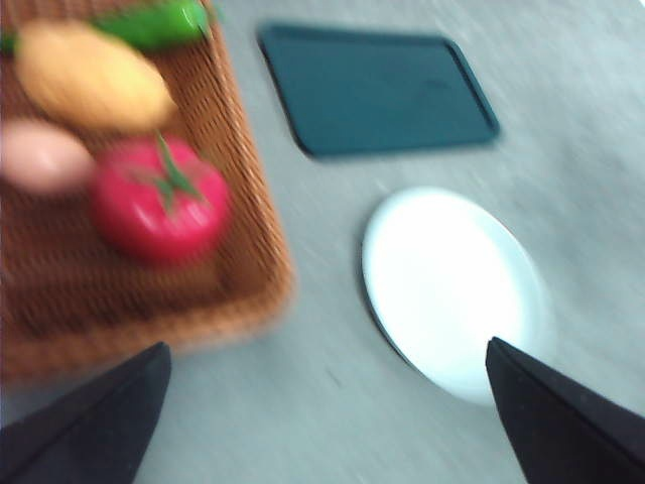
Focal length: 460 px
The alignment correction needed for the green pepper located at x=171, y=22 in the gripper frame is 12.0 cm left and 10.5 cm up.
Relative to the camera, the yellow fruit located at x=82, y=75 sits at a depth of 30.0 cm.
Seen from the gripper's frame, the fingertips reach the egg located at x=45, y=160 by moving 17.9 cm left, 1.8 cm up and 18.3 cm forward.
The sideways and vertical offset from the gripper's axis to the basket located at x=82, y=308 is 16.1 cm left and 7.2 cm down.
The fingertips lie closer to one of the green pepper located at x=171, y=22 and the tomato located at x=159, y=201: the tomato.
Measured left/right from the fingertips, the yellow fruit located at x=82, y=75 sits 16.3 cm left.
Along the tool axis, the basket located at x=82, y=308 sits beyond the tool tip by 15.8 cm.
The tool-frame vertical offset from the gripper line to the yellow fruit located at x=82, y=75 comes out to 6.8 cm up.
